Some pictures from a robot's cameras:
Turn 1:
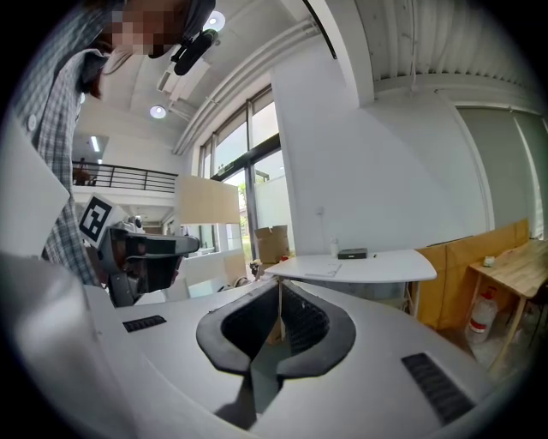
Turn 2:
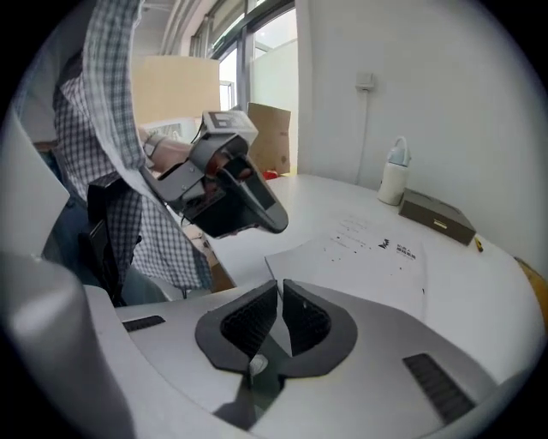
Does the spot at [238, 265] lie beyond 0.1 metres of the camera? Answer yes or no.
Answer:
yes
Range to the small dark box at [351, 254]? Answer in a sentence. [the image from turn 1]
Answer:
The range from the camera to the small dark box at [351, 254] is 0.95 metres.
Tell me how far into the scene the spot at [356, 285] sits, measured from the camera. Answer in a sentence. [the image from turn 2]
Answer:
The distance from the camera to the spot at [356, 285] is 0.14 metres.
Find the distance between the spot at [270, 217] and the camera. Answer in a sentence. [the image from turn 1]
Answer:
The spot at [270, 217] has a depth from the camera of 2.21 metres.
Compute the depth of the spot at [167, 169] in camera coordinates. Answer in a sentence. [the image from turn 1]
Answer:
The spot at [167, 169] lies at roughly 3.87 metres from the camera.
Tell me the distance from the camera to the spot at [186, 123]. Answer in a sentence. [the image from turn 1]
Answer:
The camera is separated from the spot at [186, 123] by 3.58 metres.
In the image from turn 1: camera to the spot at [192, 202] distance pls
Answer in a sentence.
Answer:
The spot at [192, 202] is at a depth of 1.46 metres.
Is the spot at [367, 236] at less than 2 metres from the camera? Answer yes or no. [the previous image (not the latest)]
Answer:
yes
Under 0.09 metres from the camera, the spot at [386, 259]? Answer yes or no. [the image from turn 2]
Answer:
no
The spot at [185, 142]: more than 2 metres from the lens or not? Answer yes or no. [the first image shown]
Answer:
yes
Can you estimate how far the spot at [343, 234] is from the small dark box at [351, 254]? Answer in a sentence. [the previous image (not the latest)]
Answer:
From the small dark box at [351, 254] to the spot at [343, 234] it is 0.36 metres.
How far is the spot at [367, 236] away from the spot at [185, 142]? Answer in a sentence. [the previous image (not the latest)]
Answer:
The actual distance between the spot at [367, 236] and the spot at [185, 142] is close to 6.02 metres.
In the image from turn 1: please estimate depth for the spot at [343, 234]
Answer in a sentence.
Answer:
The spot at [343, 234] appears at a camera distance of 1.27 metres.
